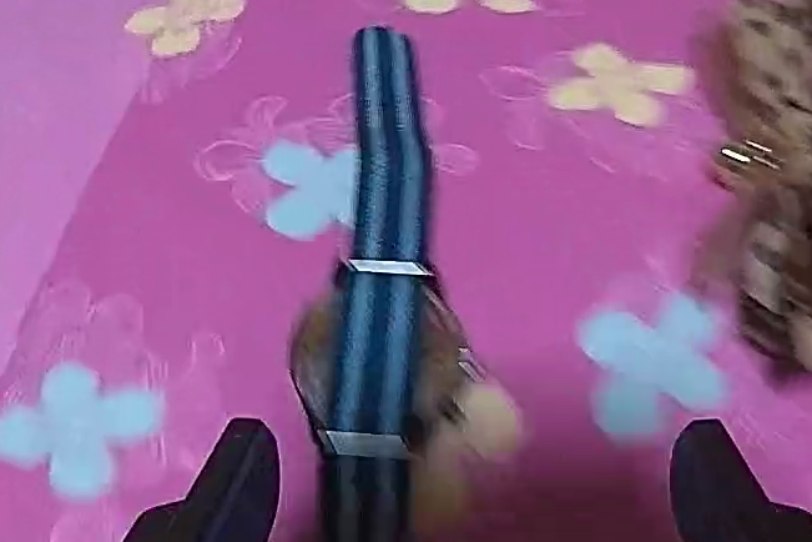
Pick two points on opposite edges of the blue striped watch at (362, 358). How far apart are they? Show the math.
Real span ≈ 4.1 cm
Opposite edges: (290, 367), (467, 347)
Apparent span = √((467 − 290)² + (367 − 347)²) = 178 px
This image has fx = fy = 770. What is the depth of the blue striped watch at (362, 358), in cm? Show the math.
Distance = focal length × real span ÷ apparent span = 770 × 4.1 ÷ 178 = 17.7 cm
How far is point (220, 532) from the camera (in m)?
0.090
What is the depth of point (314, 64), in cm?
23.4
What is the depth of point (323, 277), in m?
0.191
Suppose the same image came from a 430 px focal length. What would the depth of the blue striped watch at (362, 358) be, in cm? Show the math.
Distance = focal length × real span ÷ apparent span = 430 × 4.1 ÷ 178 = 9.9 cm
